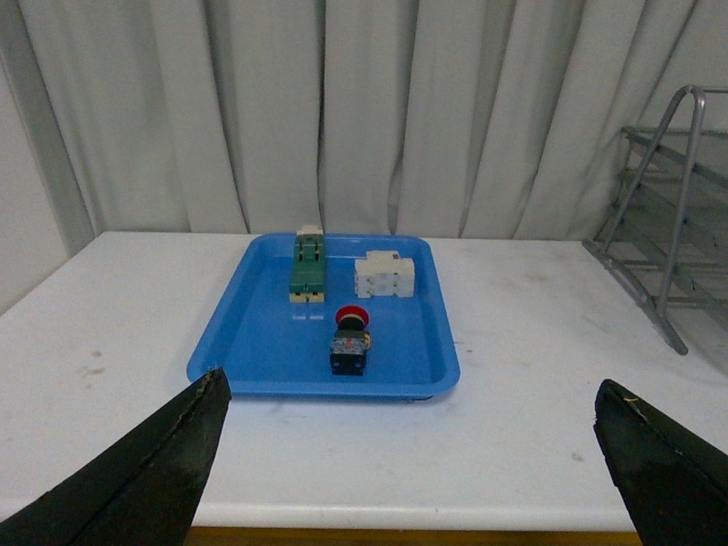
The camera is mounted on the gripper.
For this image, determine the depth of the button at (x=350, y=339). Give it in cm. I'd say 46.8 cm.
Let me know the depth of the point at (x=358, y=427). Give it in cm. About 41.5 cm from the camera.
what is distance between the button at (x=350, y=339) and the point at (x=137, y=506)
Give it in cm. Straight line: 40.1 cm.
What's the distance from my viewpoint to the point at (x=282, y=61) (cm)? Roughly 58.8 cm.
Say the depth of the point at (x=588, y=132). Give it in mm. Maybe 627 mm.
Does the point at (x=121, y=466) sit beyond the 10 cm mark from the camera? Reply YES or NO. NO
